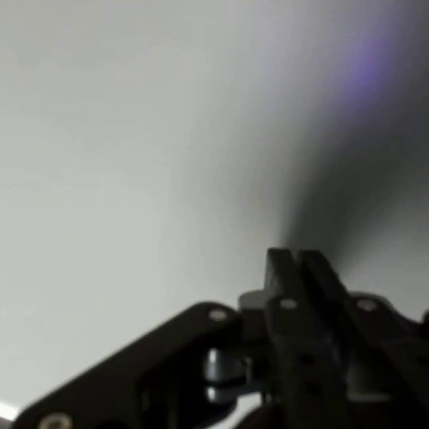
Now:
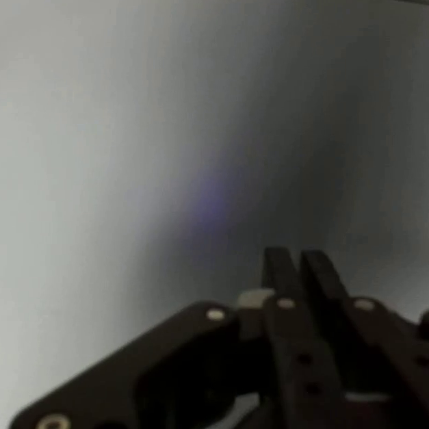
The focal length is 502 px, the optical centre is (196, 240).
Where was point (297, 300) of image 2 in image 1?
on the gripper
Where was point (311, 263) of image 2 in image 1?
on the gripper
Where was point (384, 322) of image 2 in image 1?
on the gripper
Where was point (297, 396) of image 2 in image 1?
on the gripper
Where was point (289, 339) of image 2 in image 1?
on the gripper
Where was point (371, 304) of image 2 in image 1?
on the gripper
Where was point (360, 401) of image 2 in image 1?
on the gripper
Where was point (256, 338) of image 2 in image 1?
on the gripper
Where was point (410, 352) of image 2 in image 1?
on the gripper
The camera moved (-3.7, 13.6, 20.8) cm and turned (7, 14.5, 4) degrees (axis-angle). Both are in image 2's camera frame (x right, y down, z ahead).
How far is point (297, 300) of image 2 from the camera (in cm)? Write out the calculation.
Match in image 1: it moves with the camera, so can't triangulate
Depth ≈ 13.2 cm
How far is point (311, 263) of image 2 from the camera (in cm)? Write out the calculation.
Match in image 1: it moves with the camera, so can't triangulate
Depth ≈ 16.0 cm
